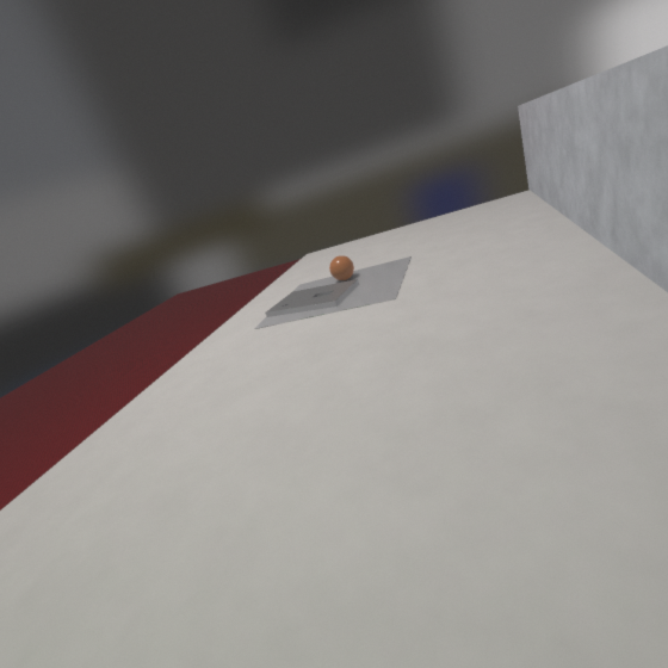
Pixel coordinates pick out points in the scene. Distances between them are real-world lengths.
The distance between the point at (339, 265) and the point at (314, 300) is 14.4cm.
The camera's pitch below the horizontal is 21 deg.
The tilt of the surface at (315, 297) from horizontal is 2 deg.
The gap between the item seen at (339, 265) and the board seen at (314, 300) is 3.2cm.
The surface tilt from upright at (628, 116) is 0 deg.
